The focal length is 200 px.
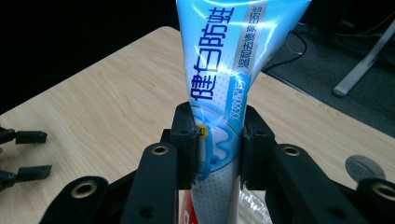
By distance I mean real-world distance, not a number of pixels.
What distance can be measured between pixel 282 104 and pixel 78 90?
1.365 feet

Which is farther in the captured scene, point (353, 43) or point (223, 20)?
point (353, 43)

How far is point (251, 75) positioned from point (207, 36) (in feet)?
0.08

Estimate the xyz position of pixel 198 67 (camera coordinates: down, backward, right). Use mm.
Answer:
(-19, -85, 1)

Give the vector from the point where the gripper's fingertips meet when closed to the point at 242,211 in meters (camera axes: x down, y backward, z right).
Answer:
(0.123, -0.150, 0.050)

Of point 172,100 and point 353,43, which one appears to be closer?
point 172,100

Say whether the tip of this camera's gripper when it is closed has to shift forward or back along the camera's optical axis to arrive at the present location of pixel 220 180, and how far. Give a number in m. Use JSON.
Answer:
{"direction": "back", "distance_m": 0.026}

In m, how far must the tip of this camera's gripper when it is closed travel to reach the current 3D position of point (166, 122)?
0.26

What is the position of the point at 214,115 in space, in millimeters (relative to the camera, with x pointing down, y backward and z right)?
(1, -85, 7)

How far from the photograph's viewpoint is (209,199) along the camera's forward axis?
0.09 meters

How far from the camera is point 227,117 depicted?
84 mm

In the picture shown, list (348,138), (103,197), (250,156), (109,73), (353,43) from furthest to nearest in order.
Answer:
(353,43), (109,73), (348,138), (250,156), (103,197)

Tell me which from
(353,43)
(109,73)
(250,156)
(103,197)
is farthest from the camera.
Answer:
(353,43)

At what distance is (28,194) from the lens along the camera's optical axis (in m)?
0.30

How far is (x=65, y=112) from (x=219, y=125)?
414mm

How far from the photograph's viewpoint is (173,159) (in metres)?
0.07

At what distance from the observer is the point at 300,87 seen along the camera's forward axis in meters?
1.25

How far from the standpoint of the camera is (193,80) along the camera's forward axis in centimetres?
8.6

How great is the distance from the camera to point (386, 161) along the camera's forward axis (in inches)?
11.53

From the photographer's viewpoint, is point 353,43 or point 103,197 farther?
point 353,43

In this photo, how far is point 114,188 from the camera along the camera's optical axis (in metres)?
0.07

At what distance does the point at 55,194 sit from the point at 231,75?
339mm

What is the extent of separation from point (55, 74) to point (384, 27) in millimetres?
1875

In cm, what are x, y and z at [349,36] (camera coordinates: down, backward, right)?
(-56.3, -151.0, 114.8)

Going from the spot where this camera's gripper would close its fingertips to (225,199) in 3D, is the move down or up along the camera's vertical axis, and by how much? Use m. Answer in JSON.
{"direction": "down", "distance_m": 0.032}

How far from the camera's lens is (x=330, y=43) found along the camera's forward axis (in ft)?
4.89
